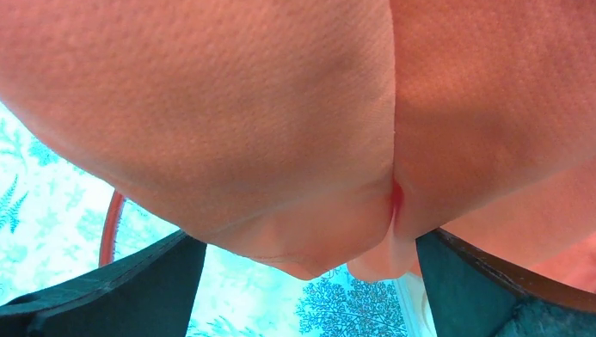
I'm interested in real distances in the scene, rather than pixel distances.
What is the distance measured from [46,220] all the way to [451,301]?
44.5cm

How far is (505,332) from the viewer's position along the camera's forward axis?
7.8 cm

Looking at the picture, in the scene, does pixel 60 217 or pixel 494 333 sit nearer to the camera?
pixel 494 333

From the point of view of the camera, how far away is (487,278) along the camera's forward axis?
0.087 meters

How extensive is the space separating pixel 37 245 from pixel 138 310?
39.6cm

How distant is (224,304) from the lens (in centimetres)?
37.1

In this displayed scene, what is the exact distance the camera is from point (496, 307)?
0.268ft

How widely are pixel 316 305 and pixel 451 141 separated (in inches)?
12.09

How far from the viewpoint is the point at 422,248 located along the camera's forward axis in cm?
13.9

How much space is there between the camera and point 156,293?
10.3cm

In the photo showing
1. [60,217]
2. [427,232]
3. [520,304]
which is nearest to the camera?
[520,304]

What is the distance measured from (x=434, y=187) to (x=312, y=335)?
0.292 meters

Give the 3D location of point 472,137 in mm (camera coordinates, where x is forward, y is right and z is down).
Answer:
(93, 44, -8)

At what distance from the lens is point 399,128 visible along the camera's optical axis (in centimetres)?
9.9

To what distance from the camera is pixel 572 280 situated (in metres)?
0.333

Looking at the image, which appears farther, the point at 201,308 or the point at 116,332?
the point at 201,308

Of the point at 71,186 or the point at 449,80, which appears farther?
the point at 71,186

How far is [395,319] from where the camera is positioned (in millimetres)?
357

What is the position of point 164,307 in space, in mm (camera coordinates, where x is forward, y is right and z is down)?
(108, -39, 41)

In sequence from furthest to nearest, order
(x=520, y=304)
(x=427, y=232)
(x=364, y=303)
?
(x=364, y=303) > (x=427, y=232) > (x=520, y=304)

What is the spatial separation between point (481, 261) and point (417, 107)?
45 millimetres

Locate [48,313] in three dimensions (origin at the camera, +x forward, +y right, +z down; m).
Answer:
(0.063, -0.042, 0.024)
